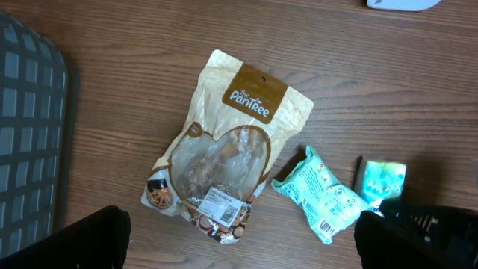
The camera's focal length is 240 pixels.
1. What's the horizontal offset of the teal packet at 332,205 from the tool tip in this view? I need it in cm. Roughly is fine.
right by 12 centimeters
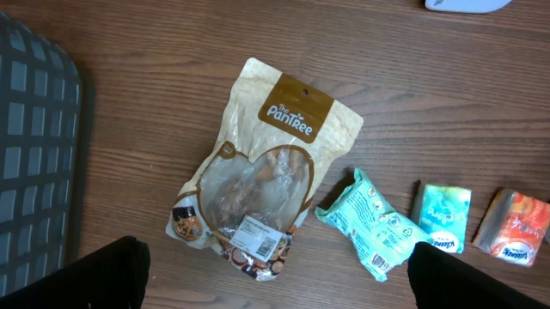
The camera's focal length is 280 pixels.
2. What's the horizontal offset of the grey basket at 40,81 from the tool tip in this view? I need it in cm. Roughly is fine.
left by 21 centimeters
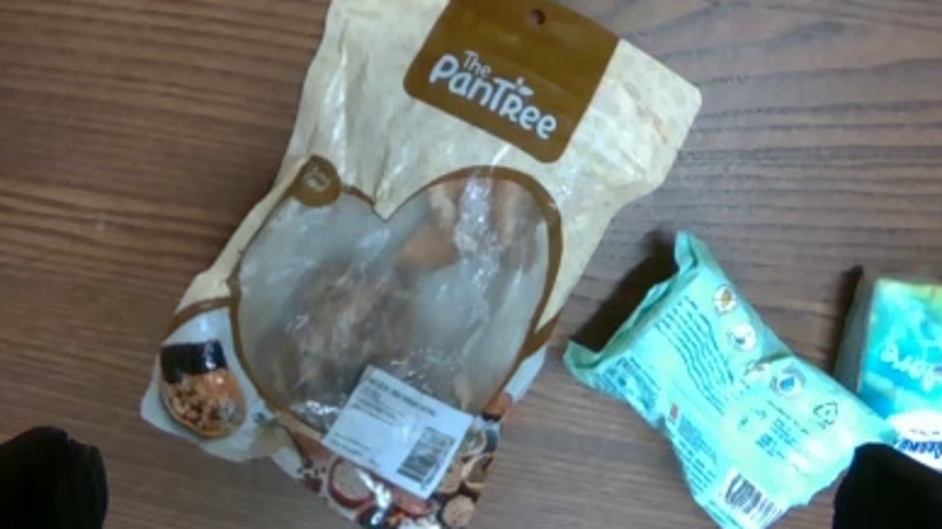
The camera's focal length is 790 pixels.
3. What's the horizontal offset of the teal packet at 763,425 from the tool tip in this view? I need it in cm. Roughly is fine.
right by 12 centimeters
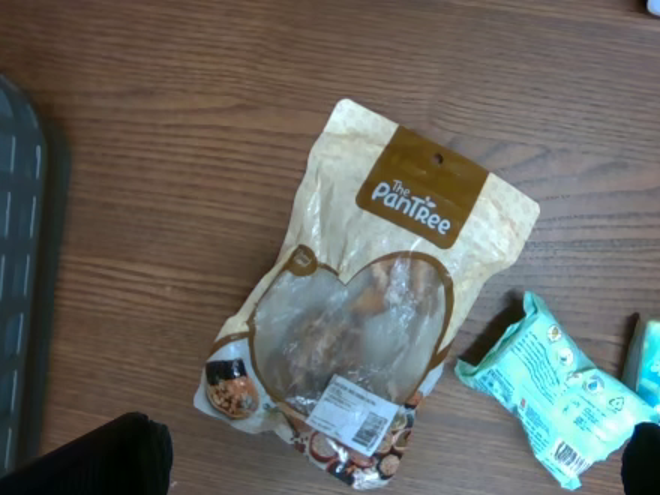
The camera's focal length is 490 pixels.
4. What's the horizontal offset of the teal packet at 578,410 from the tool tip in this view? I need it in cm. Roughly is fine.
right by 12 centimeters
